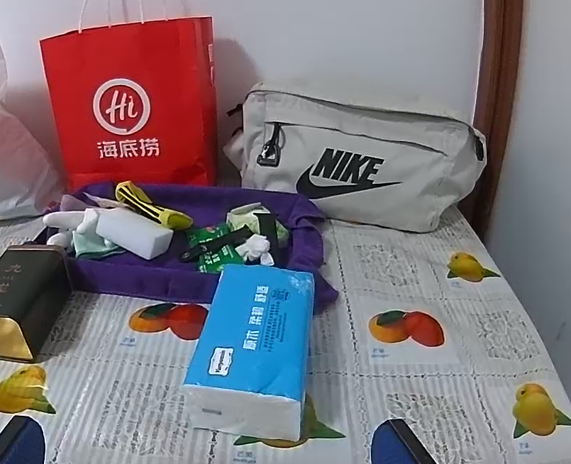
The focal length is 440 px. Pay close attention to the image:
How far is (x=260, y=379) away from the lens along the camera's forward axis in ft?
0.983

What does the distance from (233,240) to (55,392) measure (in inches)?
10.70

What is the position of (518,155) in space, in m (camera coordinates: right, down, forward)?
(0.416, -0.147, 0.689)

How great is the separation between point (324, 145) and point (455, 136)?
0.198 m

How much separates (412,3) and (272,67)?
0.274 m

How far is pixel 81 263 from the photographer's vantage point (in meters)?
0.441

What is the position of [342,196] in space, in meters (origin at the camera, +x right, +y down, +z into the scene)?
(0.079, -0.050, 0.604)

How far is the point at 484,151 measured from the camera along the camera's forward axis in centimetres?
69.5

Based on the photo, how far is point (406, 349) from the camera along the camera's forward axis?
412 millimetres

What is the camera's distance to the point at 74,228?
0.503 m

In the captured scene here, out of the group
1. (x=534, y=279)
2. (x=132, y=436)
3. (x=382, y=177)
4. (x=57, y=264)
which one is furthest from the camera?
(x=534, y=279)

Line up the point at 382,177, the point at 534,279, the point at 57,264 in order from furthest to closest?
the point at 534,279
the point at 382,177
the point at 57,264

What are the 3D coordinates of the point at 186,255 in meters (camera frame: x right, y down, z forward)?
(-0.120, 0.027, 0.518)

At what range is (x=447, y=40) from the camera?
0.690 m

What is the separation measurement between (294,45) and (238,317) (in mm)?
502

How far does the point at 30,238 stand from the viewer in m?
0.554

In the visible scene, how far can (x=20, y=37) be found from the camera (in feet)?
1.964

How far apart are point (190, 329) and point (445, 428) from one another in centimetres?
26.1

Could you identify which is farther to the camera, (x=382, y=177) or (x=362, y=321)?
(x=382, y=177)

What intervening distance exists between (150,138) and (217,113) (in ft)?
0.509

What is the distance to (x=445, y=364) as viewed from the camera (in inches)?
15.57

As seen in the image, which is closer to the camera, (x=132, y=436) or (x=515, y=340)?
(x=132, y=436)
